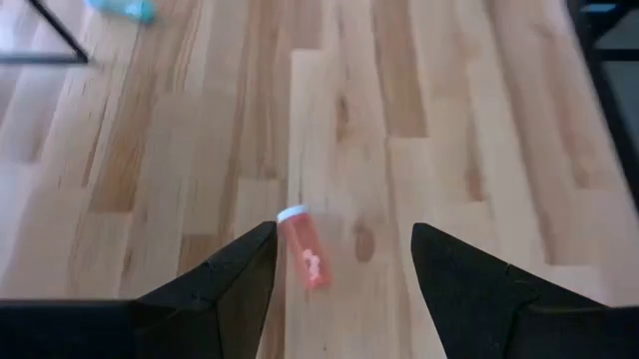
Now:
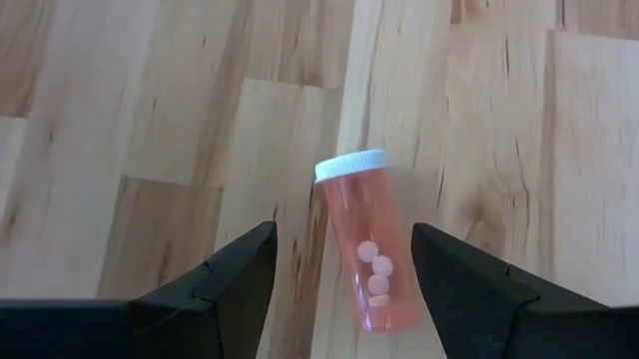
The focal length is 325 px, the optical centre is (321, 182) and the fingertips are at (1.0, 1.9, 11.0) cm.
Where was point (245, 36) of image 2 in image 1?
[237, 159]
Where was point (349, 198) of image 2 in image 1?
[296, 229]
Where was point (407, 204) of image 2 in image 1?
[324, 230]
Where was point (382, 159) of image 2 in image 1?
[310, 208]
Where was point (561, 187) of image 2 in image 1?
[400, 212]
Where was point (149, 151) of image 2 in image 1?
[195, 220]
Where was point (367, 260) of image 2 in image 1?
[308, 258]
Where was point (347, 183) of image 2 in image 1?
[294, 222]
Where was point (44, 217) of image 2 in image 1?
[144, 263]
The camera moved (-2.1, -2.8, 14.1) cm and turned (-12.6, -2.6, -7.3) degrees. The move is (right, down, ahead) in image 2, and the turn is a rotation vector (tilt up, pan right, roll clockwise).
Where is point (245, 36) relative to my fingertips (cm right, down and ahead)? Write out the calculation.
In image 1: (237, 159)
Lens distortion: small
With the camera's turn undone = (237, 159) rotated by (12.6, 2.6, 7.3) degrees = (258, 76)
Shift in y = 76 - 36 = 40 px
Pixels from centre = 76 - 182 = -106 px
Depth = (focal length * move down - pixels from centre * move ahead) / shift = (325 * (-2.8) - (-106) * 14.1) / 40 = (-910 - (-1494.6)) / 40 = 584.6 / 40 = 14.6 cm
Right of the camera = (x - centre x) * depth / focal length = (245 - 321) * 14.6 / 325 = -3.4 cm
Down from the camera = (y - centre y) * depth / focal length = (36 - 182) * 14.6 / 325 = -6.6 cm
Offset = (right, down, depth) - fingertips = (-3.4, -6.6, 14.6) - (1.0, 1.9, 11.0) = (-4.4, -8.5, 3.6) cm
Between the fingers? no
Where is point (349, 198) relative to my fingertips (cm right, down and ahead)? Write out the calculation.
In image 1: (296, 229)
Lens distortion: small
With the camera's turn undone = (296, 229) rotated by (12.6, 2.6, 7.3) degrees = (310, 155)
Shift in y = 155 - 198 = -43 px
Pixels from centre = 155 - 182 = -27 px
Depth = (focal length * move down - pixels from centre * move ahead) / shift = (325 * (-2.8) - (-27) * 14.1) / (-43) = (-910 - (-380.7)) / (-43) = -529.3 / (-43) = 12.3 cm
Right of the camera = (x - centre x) * depth / focal length = (349 - 321) * 12.3 / 325 = 1.1 cm
Down from the camera = (y - centre y) * depth / focal length = (198 - 182) * 12.3 / 325 = 0.6 cm
Offset = (right, down, depth) - fingertips = (1.1, 0.6, 12.3) - (1.0, 1.9, 11.0) = (0.1, -1.3, 1.3) cm
Between the fingers? no
